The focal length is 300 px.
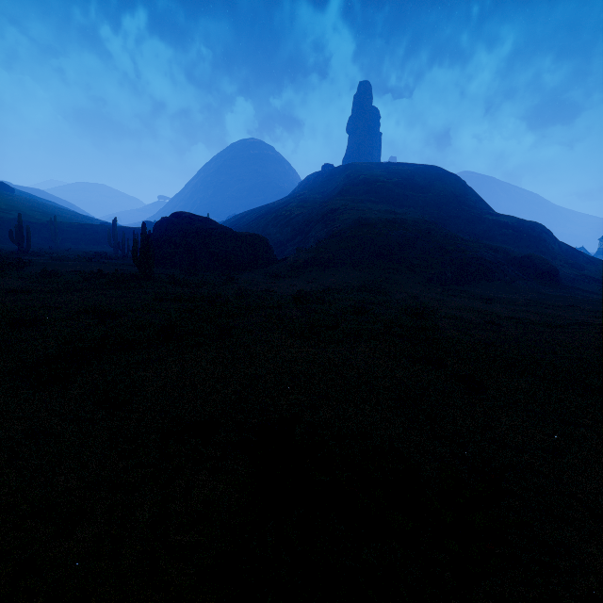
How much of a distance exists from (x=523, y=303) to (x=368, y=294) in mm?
9529

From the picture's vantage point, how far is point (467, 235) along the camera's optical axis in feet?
154

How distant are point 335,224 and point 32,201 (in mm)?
79289

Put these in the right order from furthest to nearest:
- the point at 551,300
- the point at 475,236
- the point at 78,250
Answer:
1. the point at 475,236
2. the point at 78,250
3. the point at 551,300

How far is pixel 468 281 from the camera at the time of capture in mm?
25922

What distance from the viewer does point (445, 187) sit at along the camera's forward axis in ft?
197

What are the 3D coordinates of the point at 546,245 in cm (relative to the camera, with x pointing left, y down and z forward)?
(-3862, -882, 4744)

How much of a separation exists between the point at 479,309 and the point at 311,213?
36562mm

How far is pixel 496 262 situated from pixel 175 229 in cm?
3005

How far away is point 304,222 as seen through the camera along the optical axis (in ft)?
148

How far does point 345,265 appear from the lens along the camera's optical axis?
990 inches

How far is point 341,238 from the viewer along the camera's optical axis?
98.9ft

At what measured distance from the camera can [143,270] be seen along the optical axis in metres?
15.9

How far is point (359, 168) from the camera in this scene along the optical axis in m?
72.4

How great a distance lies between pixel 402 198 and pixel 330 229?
2685 centimetres

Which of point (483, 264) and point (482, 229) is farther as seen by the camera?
point (482, 229)

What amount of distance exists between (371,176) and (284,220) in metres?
25.0

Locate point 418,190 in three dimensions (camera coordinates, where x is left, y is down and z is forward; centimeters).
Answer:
(-2328, -2197, 5984)

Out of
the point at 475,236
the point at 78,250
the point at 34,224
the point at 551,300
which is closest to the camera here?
the point at 551,300

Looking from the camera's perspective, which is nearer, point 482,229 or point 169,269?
point 169,269

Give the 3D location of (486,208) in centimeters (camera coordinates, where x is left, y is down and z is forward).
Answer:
(-3769, -1889, 6138)

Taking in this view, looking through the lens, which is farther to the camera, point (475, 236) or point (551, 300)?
point (475, 236)

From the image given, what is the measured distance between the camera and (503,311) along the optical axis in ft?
47.6
